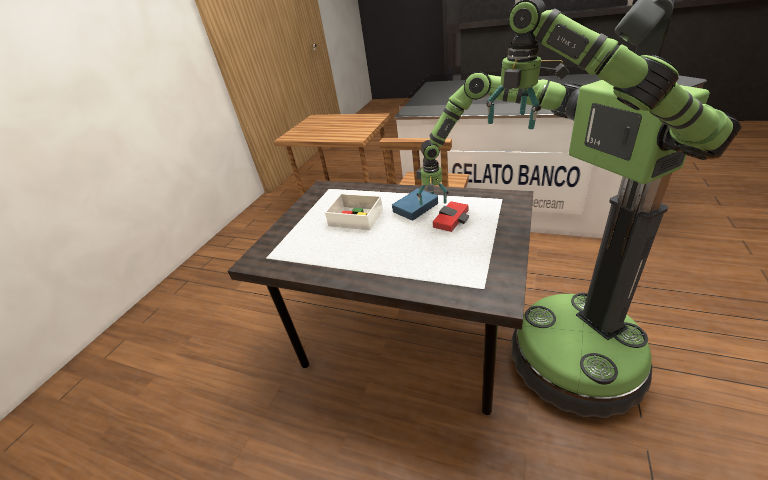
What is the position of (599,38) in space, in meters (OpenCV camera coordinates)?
(0.423, -0.395, 0.726)

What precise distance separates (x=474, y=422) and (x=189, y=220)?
8.426 feet

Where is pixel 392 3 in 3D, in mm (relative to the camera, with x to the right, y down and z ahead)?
(118, -3276, 5126)

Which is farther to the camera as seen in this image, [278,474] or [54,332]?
[54,332]

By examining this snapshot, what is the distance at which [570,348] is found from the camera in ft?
5.286

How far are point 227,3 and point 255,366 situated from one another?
2.859 m

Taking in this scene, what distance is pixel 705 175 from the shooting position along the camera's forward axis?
298.1cm

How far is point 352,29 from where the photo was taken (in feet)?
17.042

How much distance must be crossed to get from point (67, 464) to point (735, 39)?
5.699 metres

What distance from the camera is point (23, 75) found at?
193.2cm

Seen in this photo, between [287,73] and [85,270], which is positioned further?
[287,73]

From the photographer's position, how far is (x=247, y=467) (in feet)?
5.319

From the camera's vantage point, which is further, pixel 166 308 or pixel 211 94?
pixel 211 94

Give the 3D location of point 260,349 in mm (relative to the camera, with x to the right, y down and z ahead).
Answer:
(-716, 635, 2144)

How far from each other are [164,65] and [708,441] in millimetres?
3711

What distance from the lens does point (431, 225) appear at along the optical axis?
5.237 ft

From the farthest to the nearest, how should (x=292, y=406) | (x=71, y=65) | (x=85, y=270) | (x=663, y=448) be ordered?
(x=85, y=270), (x=71, y=65), (x=292, y=406), (x=663, y=448)

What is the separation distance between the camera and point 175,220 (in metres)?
2.861

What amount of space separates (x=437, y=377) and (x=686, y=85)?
1501mm

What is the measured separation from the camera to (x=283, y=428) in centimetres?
174.3

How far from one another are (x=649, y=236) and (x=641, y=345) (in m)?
0.539

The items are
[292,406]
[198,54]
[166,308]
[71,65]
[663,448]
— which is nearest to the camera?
[663,448]

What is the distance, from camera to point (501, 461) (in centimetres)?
150.8
